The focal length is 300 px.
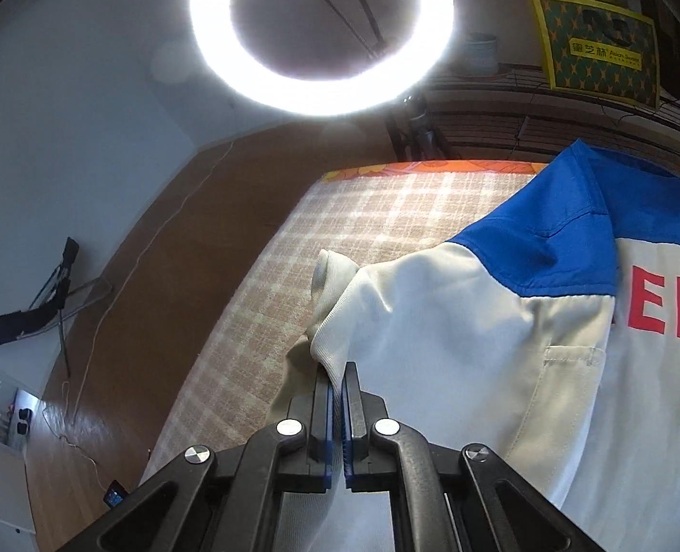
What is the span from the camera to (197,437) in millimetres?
243

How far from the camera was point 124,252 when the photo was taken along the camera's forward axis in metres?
1.650

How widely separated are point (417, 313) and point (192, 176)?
2078 millimetres

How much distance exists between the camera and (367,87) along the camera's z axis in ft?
0.853

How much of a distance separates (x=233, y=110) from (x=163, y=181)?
88.7cm

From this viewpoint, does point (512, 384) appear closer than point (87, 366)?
Yes

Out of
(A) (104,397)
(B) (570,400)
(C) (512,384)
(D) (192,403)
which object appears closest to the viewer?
(B) (570,400)

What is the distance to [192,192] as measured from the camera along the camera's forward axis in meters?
1.586

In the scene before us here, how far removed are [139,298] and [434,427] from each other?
1.433m

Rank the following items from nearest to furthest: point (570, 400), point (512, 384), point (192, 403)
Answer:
1. point (570, 400)
2. point (512, 384)
3. point (192, 403)

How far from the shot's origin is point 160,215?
1.654 metres

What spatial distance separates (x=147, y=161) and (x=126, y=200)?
35.9 cm

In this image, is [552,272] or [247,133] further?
[247,133]

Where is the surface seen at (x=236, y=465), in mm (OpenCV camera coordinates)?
(-27, 49, 62)

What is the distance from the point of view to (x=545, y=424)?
0.119 meters

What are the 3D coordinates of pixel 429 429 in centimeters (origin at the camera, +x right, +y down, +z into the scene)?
(5.0, 8.4, 14.2)

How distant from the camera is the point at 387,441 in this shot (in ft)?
0.227

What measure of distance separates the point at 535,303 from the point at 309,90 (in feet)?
0.872

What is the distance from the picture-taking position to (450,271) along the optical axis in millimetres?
164

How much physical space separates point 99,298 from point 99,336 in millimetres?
396

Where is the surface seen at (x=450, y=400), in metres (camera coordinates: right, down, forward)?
(0.063, 0.069, 0.147)

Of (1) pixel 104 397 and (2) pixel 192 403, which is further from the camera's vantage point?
(1) pixel 104 397

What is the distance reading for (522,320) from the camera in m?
0.158
